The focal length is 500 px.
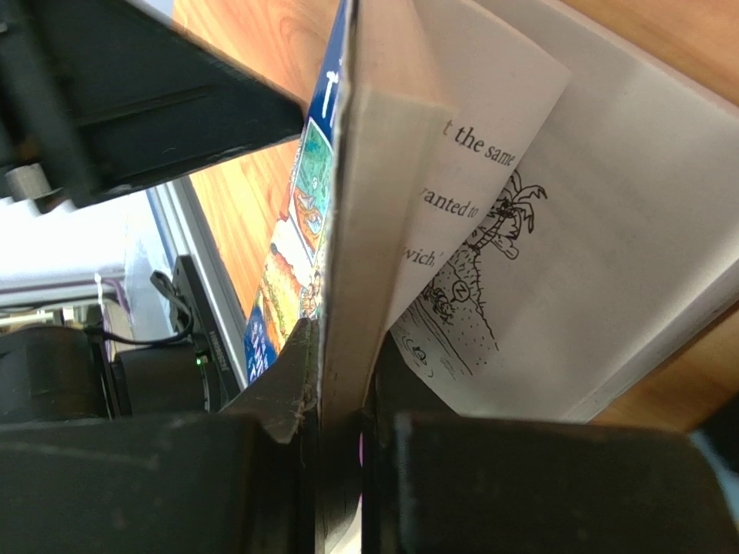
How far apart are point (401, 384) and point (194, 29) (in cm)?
33.4

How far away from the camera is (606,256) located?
117 millimetres

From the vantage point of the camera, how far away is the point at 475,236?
0.149 m

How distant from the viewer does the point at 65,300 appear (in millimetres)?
656

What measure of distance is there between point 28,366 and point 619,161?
316 mm

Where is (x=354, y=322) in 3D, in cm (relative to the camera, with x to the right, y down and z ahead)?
(-0.2, 0.7, 7.5)

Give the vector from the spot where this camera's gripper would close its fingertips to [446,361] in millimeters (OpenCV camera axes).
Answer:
(32, 11, 17)

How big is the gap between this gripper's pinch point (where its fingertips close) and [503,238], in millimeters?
53

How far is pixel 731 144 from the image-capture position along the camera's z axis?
9.4cm

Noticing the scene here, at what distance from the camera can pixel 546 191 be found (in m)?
0.128

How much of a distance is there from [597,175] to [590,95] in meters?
0.018

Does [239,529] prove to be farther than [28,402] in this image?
No

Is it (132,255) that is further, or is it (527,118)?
(132,255)

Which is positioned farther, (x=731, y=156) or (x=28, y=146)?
(x=28, y=146)

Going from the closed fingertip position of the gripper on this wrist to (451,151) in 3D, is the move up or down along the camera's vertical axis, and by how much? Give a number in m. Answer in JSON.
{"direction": "up", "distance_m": 0.045}

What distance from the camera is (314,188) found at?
15.3 cm

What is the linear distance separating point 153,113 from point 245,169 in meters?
0.133

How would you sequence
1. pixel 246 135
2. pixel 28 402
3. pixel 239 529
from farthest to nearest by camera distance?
1. pixel 28 402
2. pixel 246 135
3. pixel 239 529

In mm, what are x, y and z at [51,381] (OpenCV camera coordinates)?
(-186, 61, 280)

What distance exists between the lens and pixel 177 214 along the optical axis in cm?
41.9

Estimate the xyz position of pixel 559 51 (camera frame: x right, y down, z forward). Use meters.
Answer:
(0.045, -0.054, 0.120)

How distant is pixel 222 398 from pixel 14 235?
16.95 inches

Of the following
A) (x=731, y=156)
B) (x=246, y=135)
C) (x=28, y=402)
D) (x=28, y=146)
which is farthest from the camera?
(x=28, y=402)

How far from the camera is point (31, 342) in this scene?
11.50 inches

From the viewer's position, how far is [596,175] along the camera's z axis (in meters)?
0.116

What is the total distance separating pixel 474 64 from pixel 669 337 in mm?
72

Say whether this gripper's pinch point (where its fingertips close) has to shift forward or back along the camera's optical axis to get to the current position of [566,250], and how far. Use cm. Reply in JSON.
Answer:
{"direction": "back", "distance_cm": 2.4}
